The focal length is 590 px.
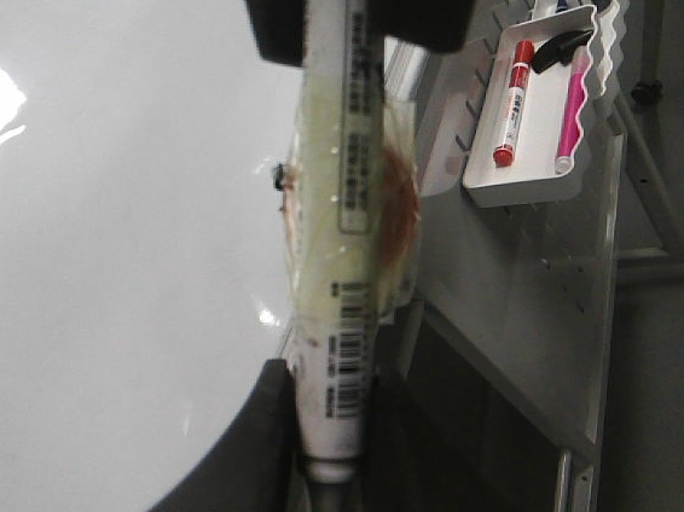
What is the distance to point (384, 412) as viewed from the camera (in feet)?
0.309

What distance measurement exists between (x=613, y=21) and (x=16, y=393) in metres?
0.548

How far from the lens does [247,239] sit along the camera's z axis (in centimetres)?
27.6

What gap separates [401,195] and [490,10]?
1.654ft

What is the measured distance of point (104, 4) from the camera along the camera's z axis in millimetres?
311

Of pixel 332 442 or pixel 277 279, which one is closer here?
pixel 332 442

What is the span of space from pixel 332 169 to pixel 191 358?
0.173 m

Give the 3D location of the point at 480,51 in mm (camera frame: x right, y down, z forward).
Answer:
(123, -182, 528)

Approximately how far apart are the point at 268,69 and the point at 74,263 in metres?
0.145

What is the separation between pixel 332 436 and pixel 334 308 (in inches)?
0.86

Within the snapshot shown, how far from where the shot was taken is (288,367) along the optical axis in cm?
11.0

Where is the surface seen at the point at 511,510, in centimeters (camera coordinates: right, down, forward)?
(2.0, 3.0, 7.1)

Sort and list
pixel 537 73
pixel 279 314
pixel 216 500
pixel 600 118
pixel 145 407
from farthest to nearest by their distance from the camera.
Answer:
pixel 537 73 → pixel 600 118 → pixel 279 314 → pixel 145 407 → pixel 216 500

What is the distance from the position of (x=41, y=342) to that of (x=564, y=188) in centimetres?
35.7

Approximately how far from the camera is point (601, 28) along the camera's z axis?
52.1 cm

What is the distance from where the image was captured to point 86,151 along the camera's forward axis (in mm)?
275

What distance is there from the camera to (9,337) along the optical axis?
0.234 m

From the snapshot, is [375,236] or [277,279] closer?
[375,236]

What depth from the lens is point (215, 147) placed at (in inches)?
11.50

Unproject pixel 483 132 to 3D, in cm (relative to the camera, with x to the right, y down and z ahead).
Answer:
(11.9, -10.4, 49.8)

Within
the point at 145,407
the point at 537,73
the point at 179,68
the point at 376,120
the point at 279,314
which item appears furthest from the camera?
the point at 537,73

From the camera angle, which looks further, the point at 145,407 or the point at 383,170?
the point at 145,407

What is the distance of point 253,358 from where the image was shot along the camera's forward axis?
0.255 meters
